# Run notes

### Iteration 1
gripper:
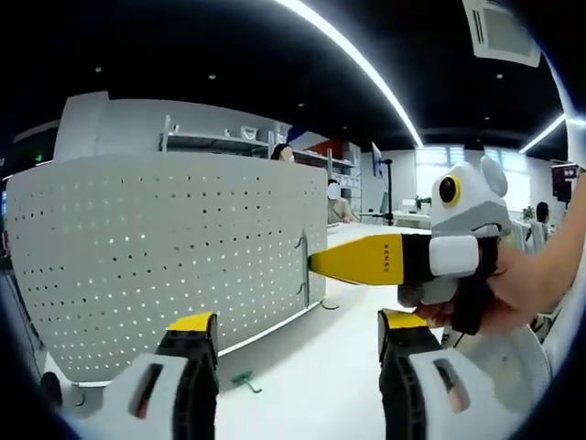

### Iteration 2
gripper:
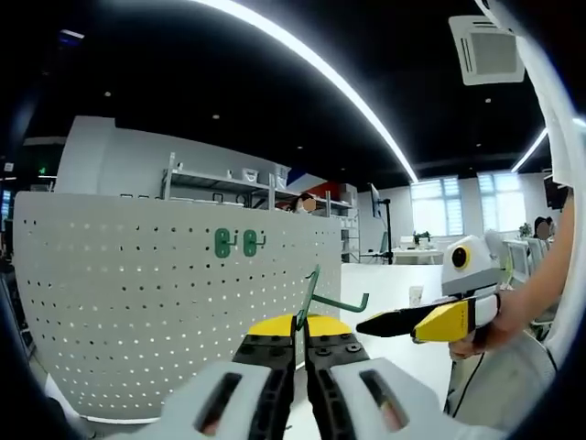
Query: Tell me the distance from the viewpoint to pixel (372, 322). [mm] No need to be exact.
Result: 157
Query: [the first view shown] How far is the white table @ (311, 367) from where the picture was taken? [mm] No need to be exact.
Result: 285
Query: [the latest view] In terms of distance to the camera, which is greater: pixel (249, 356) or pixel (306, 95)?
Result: pixel (306, 95)
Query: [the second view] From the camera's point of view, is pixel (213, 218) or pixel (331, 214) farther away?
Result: pixel (331, 214)
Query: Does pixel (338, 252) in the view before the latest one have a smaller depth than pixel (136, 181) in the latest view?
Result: Yes.
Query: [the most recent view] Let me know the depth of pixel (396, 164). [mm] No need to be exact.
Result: 4225
